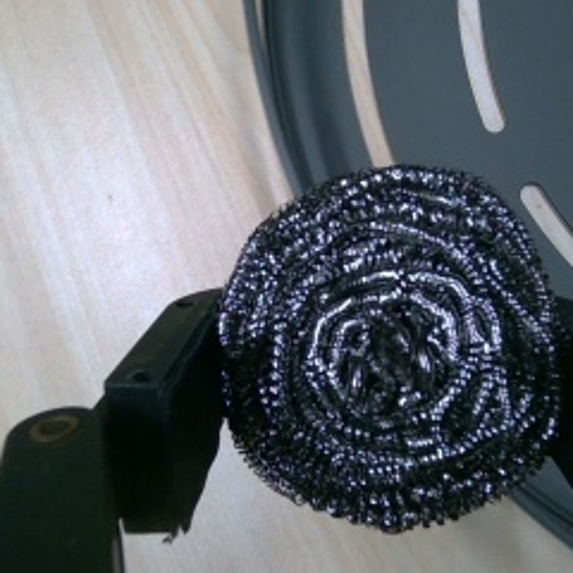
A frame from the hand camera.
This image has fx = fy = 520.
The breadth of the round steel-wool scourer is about 5 cm.
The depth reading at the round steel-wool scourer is 7 cm.
